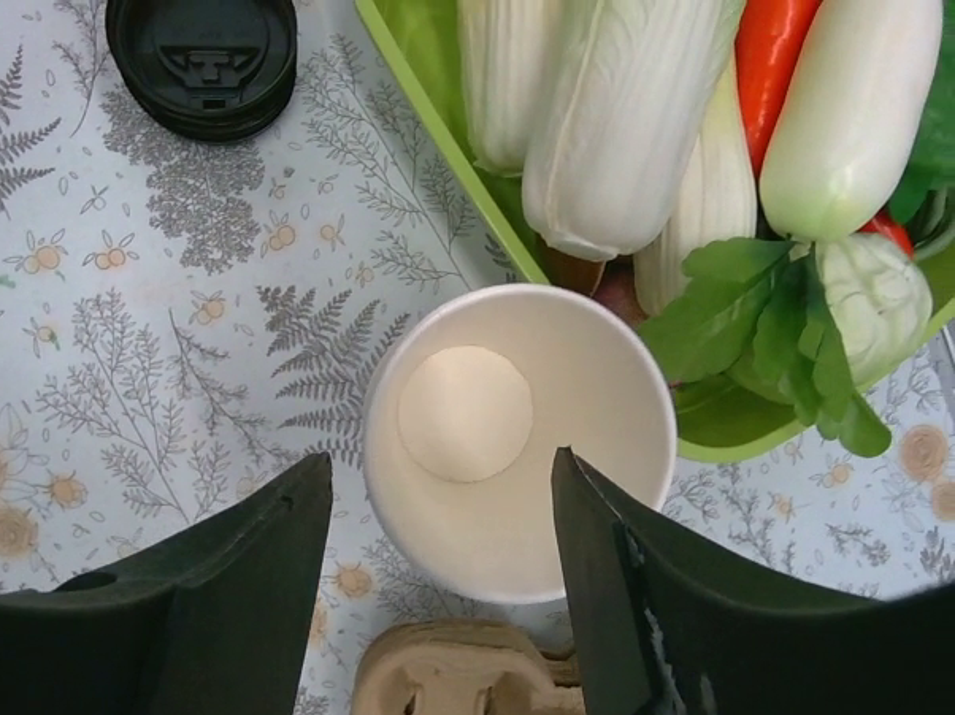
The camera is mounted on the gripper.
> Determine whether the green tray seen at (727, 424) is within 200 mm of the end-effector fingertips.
No.
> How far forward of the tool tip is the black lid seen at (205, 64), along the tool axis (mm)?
251 mm forward.
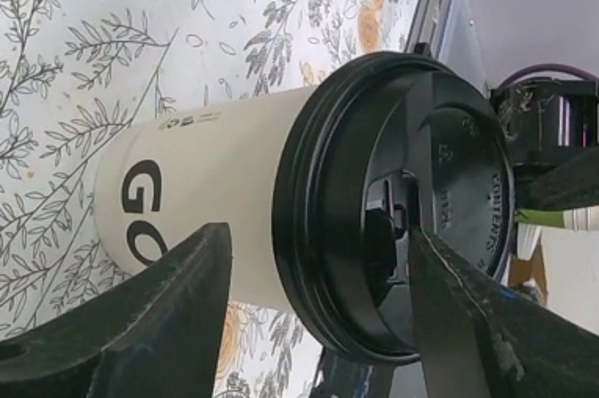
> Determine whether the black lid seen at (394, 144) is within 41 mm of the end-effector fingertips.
Yes.
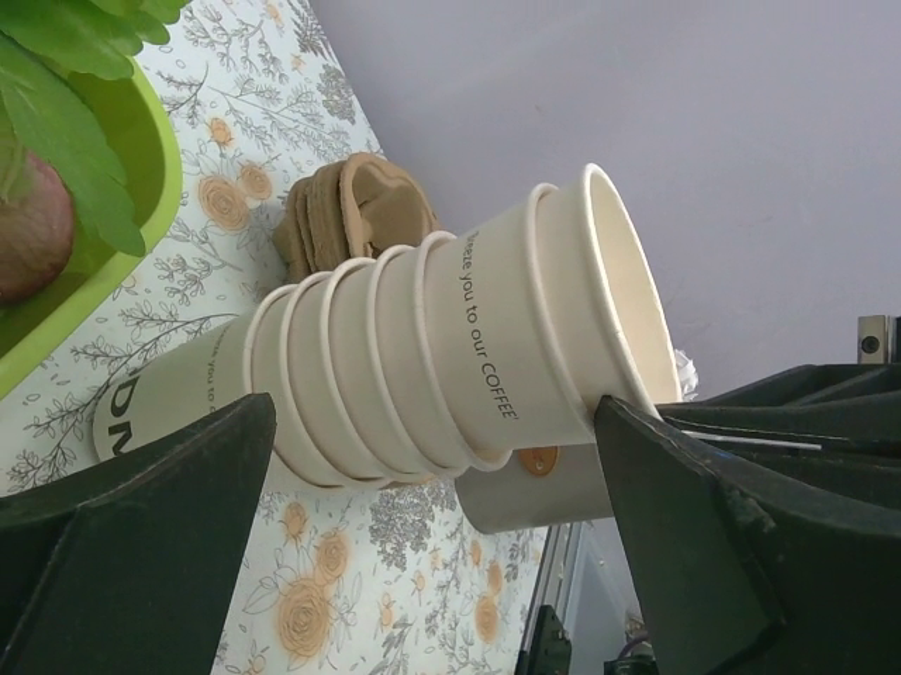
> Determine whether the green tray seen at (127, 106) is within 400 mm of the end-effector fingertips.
Yes.
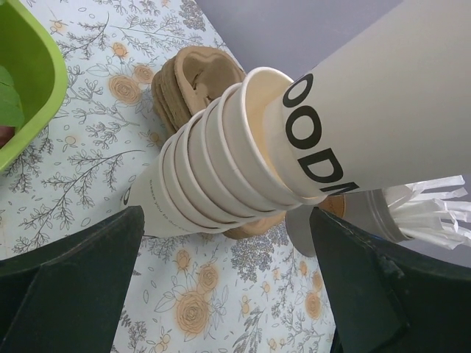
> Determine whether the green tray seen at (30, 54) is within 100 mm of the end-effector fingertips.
No.
